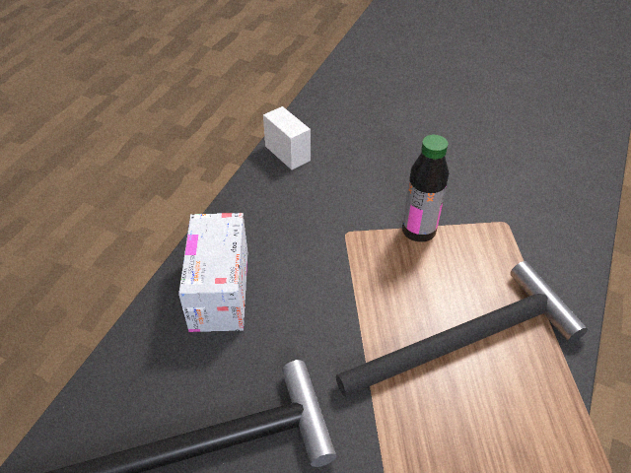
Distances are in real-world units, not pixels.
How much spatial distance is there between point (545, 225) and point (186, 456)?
0.558m

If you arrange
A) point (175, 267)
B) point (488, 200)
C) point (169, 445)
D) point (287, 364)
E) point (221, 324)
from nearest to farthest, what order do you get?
point (169, 445) → point (287, 364) → point (221, 324) → point (175, 267) → point (488, 200)

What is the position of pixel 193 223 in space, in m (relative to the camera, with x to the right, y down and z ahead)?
(-0.148, -0.016, 0.738)

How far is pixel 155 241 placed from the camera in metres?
1.964

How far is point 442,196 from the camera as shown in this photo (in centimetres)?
76.8

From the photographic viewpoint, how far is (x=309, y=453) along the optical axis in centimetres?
60.4

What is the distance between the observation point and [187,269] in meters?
0.689

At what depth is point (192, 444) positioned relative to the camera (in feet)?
1.979

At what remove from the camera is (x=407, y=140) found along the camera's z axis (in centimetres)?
96.8

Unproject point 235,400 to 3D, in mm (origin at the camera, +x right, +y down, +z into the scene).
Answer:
(-88, 179, 662)

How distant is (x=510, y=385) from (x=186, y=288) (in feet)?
1.228

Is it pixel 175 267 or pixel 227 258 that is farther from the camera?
pixel 175 267

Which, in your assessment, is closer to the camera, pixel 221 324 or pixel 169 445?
pixel 169 445

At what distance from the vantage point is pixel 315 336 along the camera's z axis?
0.718 m

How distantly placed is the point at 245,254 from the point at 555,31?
2.733 ft

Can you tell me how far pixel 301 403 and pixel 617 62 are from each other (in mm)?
904

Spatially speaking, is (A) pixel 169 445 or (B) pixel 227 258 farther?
(B) pixel 227 258

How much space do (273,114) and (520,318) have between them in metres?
0.457

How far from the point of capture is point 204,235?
28.53 inches

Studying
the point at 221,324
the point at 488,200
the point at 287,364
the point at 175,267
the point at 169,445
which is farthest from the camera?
the point at 488,200

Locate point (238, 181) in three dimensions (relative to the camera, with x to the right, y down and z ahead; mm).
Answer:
(-115, -81, 901)

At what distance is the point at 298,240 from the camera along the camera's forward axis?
2.694 ft

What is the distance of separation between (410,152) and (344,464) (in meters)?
0.507
